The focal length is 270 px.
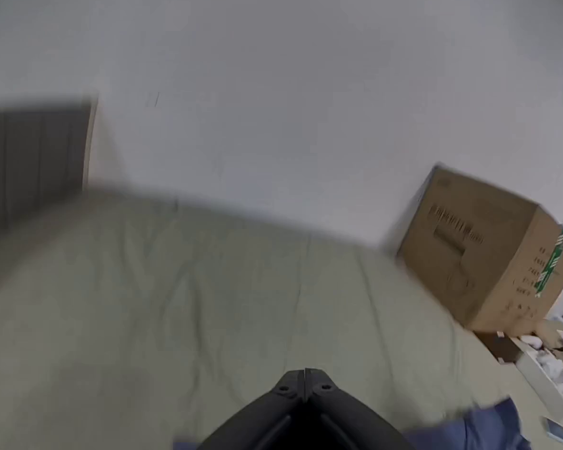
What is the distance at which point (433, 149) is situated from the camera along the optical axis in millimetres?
1123

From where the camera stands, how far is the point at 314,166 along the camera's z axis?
1.12m

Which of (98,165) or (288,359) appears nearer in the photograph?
(288,359)

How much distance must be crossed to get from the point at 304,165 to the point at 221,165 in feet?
1.11

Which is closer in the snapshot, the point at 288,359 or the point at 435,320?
the point at 288,359

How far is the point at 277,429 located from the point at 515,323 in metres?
1.19

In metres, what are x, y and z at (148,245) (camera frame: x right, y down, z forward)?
(-0.354, 0.046, 0.669)

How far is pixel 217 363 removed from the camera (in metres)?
0.39

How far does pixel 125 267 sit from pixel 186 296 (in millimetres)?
173

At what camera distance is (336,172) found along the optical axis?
1135mm

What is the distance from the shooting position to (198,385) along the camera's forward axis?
34.0 cm

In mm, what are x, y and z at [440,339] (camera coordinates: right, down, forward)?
(454, 318, 635)

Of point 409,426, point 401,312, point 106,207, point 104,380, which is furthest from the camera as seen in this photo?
point 106,207

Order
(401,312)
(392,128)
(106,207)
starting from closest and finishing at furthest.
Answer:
(401,312)
(106,207)
(392,128)

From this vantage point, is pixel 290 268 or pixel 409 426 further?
pixel 290 268

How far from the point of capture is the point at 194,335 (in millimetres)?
435

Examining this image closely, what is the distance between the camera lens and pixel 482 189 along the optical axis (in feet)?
2.75

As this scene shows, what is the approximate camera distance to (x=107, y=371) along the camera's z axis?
305mm

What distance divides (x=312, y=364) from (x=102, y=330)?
0.38m

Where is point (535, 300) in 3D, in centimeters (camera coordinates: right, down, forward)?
(99.4, 26.0, 71.5)

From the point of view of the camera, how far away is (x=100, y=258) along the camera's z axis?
21.62 inches

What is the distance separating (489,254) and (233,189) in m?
1.01

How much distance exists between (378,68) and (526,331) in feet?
4.30
